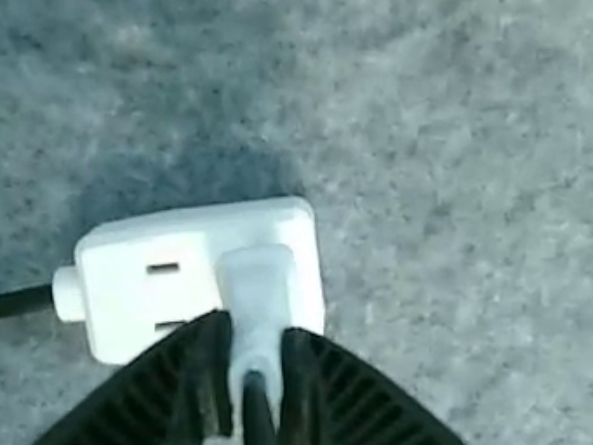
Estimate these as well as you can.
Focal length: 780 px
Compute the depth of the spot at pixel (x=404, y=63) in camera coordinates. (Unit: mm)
Its depth is about 165 millimeters.

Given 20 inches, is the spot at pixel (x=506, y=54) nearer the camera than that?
Yes.

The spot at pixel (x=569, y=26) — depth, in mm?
The spot at pixel (x=569, y=26) sits about 163 millimeters away.

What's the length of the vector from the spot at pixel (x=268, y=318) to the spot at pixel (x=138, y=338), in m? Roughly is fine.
Somewhere around 0.04 meters.

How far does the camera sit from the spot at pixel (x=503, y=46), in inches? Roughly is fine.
6 inches or so.

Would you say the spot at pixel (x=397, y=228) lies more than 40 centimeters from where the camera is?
No.

